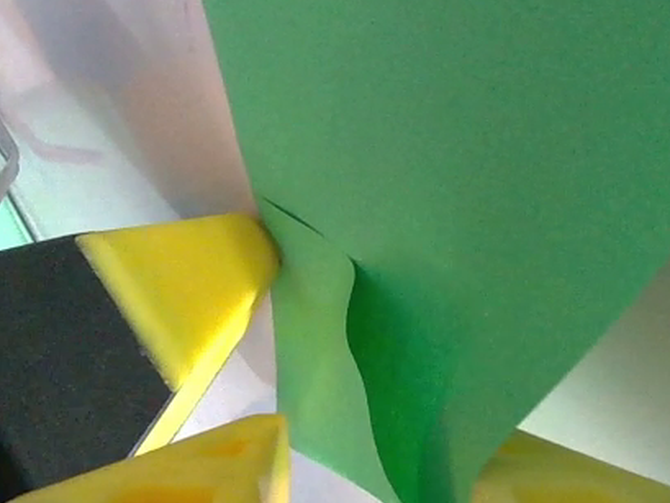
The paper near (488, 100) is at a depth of 7.6 cm.
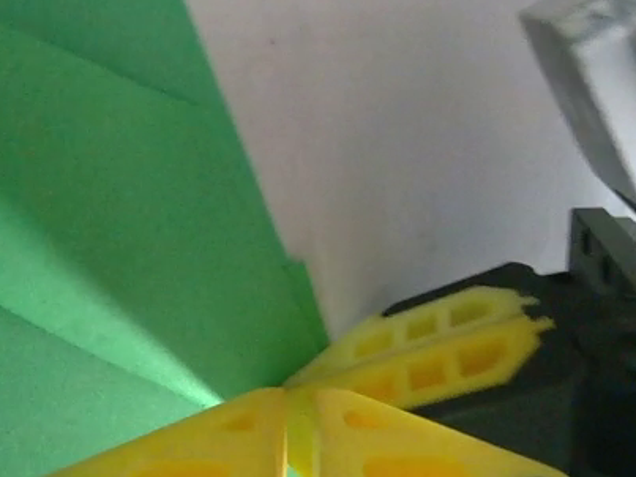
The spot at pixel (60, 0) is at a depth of 9.8 cm.
